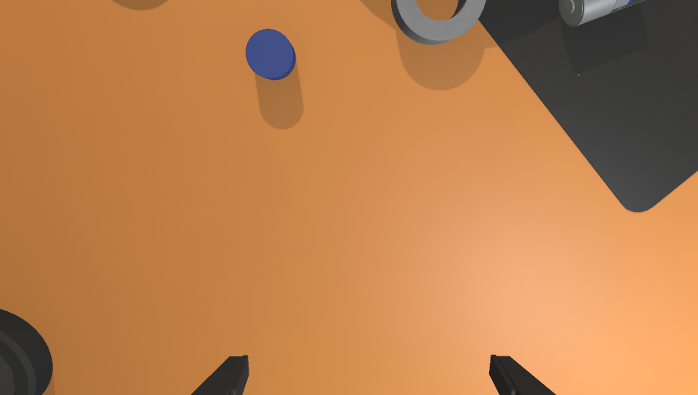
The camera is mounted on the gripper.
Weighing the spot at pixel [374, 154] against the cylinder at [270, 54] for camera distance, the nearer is the cylinder at [270, 54].
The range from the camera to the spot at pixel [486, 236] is 11.7 inches.
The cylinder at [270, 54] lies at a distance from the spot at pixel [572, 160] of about 8.6 inches.
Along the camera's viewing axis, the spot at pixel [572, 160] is 11.3 inches out.
